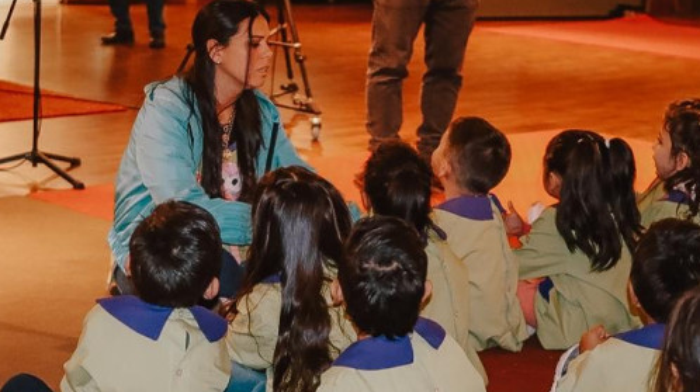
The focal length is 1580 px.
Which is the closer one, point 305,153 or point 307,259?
point 307,259

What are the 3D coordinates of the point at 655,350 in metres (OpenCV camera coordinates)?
(0.58, 0.29, 3.01)

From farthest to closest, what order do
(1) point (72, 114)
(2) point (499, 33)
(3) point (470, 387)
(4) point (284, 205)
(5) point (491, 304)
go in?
(2) point (499, 33)
(1) point (72, 114)
(5) point (491, 304)
(4) point (284, 205)
(3) point (470, 387)

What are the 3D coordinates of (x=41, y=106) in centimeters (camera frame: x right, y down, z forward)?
(-146, -42, 743)

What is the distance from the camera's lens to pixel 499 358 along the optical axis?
4.21m

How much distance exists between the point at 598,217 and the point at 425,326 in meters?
1.37

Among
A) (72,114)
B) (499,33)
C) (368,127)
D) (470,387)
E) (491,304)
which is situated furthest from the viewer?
(499,33)

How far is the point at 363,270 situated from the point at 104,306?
20.2 inches

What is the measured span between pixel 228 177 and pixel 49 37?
6329 millimetres

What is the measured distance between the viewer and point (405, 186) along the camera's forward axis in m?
3.69

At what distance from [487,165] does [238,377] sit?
3.40ft

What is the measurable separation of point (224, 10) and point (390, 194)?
0.63 m

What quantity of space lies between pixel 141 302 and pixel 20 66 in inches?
236

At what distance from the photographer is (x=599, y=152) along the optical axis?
4091 mm

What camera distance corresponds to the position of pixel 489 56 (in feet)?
34.0

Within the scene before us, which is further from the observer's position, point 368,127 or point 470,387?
point 368,127

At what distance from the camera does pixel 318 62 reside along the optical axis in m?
9.54

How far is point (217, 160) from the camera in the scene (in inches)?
154

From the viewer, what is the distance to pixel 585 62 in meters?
10.4

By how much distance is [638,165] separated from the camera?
22.3 feet

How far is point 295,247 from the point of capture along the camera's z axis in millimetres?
3276

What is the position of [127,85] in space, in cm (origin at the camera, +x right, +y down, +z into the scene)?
(-116, -58, 823)
